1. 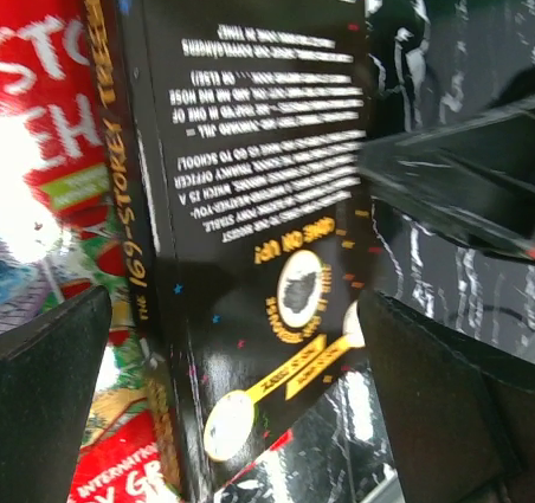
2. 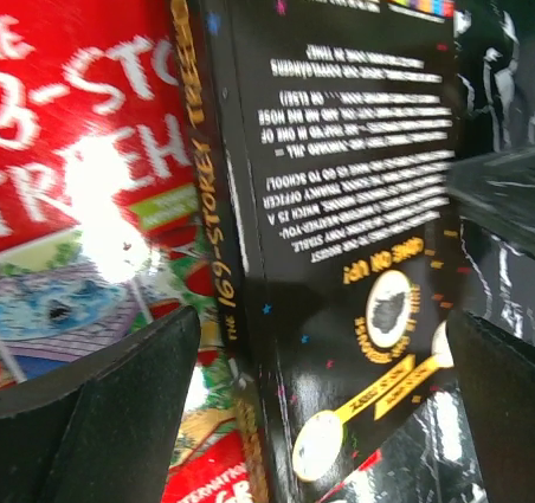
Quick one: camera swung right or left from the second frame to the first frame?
right
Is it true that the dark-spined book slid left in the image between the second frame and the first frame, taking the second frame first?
yes
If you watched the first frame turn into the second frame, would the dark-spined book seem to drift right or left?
right
